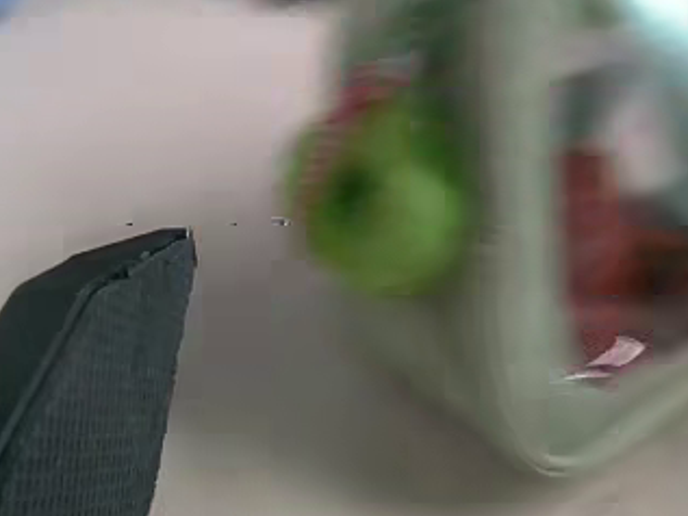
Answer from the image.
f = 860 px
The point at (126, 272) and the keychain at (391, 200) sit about 0.13 m from each other.
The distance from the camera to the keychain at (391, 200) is 0.20 m.
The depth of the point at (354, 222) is 0.21 m.
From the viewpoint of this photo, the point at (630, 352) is 0.25 m away.
